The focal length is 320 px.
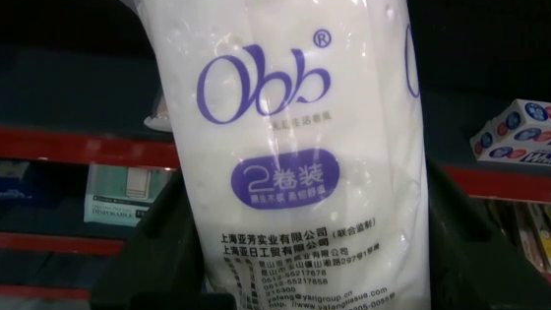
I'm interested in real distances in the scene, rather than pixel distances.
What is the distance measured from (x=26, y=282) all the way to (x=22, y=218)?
434mm

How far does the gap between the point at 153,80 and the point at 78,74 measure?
3.99 inches

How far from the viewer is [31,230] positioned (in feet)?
2.37

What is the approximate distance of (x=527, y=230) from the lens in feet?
2.50

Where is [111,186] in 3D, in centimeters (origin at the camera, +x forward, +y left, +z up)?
(72.8, 37.0, -7.2)

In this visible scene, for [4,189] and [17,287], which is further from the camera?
[17,287]

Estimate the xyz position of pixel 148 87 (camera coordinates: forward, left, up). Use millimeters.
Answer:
(431, 170, 90)

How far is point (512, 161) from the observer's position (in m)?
0.41

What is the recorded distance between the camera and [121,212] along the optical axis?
0.73m

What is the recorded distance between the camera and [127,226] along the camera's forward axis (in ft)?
2.40

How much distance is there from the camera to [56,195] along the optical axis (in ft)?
2.46

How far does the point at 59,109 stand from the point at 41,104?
2.5 cm

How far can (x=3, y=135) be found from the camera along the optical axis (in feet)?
1.25

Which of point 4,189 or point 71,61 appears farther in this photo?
point 4,189

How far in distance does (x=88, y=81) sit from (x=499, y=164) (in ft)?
1.81

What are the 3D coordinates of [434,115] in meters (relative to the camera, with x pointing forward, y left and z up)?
(0.452, -0.226, 0.055)

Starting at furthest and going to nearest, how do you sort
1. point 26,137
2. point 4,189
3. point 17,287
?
1. point 17,287
2. point 4,189
3. point 26,137

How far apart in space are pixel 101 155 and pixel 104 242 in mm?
418

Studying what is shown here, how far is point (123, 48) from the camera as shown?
463mm

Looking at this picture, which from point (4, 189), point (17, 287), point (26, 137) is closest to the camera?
point (26, 137)

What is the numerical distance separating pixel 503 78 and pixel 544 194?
7.37 inches

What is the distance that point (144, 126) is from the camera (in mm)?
392
